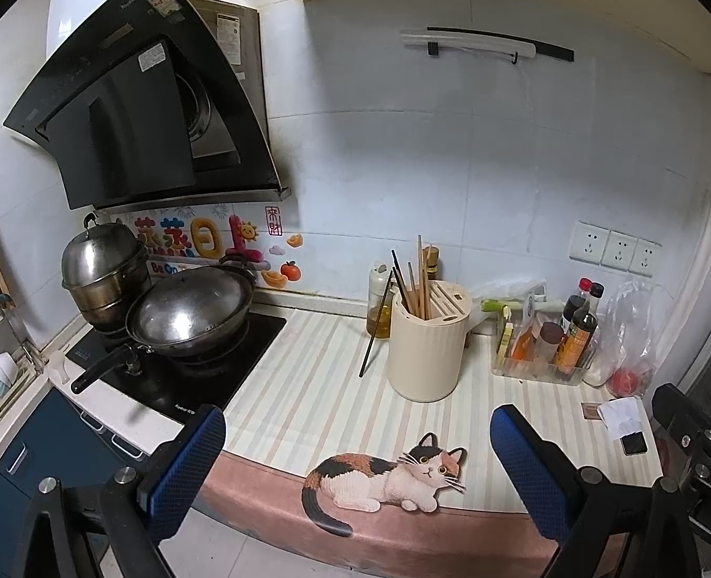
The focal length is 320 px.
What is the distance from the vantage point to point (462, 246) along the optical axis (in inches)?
27.40

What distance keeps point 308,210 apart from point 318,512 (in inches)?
25.21

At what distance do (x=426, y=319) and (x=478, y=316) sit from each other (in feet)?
0.737

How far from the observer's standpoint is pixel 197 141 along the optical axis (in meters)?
0.614

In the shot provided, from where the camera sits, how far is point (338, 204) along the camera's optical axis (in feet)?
2.383

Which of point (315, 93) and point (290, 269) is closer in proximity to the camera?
point (315, 93)

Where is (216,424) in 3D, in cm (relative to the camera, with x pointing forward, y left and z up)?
(9.9, 4.9, -4.7)

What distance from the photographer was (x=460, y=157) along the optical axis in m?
0.593

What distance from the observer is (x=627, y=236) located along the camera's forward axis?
53.7 centimetres

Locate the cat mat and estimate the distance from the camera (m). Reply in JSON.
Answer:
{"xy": [390, 476], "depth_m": 0.480}

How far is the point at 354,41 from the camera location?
50.9 cm

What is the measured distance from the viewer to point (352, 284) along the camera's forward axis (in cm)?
83.6

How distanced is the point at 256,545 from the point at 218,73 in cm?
141.6

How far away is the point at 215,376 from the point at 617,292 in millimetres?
925

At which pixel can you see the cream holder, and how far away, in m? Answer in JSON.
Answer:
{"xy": [427, 342], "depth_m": 0.535}

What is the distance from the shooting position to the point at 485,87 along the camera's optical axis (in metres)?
0.497

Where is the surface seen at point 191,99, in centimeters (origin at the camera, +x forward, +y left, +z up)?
(50.7, 32.7, 38.8)

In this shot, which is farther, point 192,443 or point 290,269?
point 290,269

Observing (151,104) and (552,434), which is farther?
(552,434)
